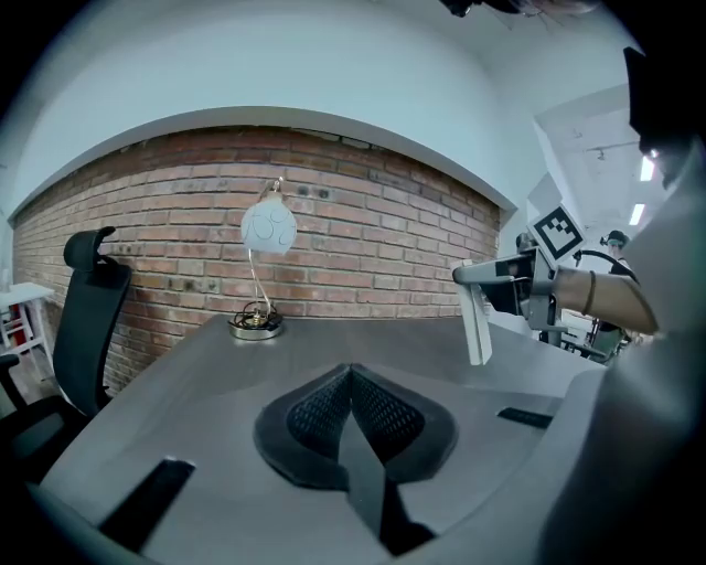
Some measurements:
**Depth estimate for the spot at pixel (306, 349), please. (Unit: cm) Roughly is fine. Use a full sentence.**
In camera coordinates, the spot at pixel (306, 349) has a depth of 36 cm.

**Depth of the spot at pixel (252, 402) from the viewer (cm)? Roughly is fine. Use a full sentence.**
From the viewpoint of this photo, the spot at pixel (252, 402) is 18 cm away.

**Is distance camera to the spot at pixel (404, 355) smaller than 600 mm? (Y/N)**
Y.

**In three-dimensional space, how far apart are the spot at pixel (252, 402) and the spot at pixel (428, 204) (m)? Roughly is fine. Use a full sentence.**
The distance of the spot at pixel (252, 402) from the spot at pixel (428, 204) is about 0.82 m.

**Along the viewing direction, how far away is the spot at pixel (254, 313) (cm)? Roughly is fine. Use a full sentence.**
The spot at pixel (254, 313) lies at roughly 42 cm from the camera.

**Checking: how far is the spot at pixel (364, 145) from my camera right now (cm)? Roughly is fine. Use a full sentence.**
The camera sees the spot at pixel (364, 145) at a depth of 53 cm.

